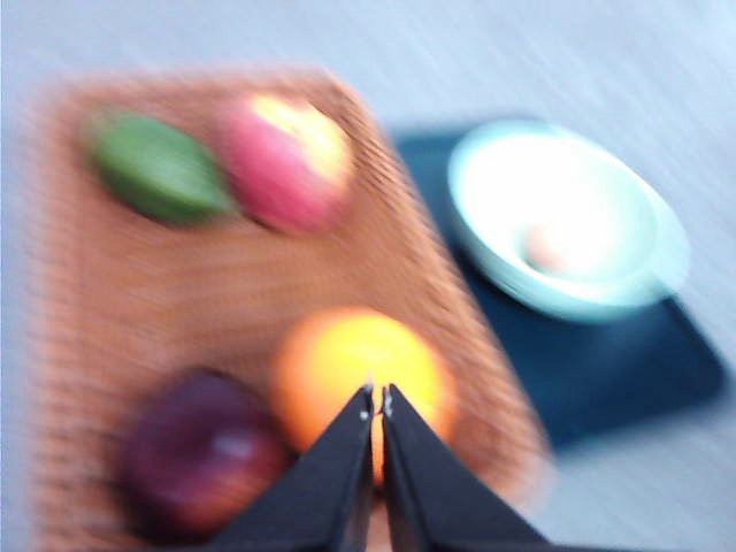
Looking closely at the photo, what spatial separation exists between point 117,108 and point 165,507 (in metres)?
0.22

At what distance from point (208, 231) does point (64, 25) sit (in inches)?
10.61

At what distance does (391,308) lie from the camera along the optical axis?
30.0cm

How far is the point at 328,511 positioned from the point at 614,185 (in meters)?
0.35

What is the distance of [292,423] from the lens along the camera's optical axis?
228mm

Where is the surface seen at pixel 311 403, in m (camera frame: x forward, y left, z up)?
(0.223, 0.031, -0.055)

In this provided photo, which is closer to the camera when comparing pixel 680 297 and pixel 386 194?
pixel 386 194

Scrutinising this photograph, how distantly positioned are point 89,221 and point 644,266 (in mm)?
321

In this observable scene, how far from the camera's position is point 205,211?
1.040ft

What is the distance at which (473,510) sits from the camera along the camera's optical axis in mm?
76

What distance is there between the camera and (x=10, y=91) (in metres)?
0.39

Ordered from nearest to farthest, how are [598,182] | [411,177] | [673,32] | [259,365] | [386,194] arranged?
[259,365] → [386,194] → [598,182] → [411,177] → [673,32]

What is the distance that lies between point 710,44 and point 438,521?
0.76 m

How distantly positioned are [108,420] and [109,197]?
15.0 cm

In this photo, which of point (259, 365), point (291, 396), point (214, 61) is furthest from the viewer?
point (214, 61)

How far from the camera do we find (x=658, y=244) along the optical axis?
0.32 m

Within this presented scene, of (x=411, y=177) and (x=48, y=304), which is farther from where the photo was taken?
(x=411, y=177)

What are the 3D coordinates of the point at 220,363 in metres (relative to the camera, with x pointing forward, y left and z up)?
(0.283, 0.088, -0.048)

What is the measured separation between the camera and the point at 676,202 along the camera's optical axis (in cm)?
44.8

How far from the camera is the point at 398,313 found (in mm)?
295

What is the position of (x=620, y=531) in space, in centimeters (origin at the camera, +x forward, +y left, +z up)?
(27.9, -12.6, -13.7)

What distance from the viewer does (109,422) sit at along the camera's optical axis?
0.777ft

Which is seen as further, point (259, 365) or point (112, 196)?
point (112, 196)
